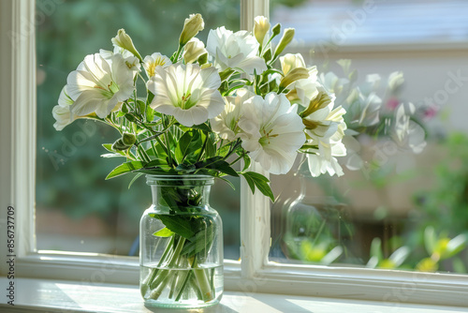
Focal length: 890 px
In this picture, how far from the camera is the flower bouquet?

38.5 in.

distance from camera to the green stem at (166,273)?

38.6 in.

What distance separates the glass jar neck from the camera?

38.5 in.

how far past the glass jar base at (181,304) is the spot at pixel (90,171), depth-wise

8.8 in.

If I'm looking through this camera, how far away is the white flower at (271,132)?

36.1 in.

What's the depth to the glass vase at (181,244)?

38.4 in.

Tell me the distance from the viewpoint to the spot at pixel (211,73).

35.9 in.

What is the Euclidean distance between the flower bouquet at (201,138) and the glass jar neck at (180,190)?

2.5 in.

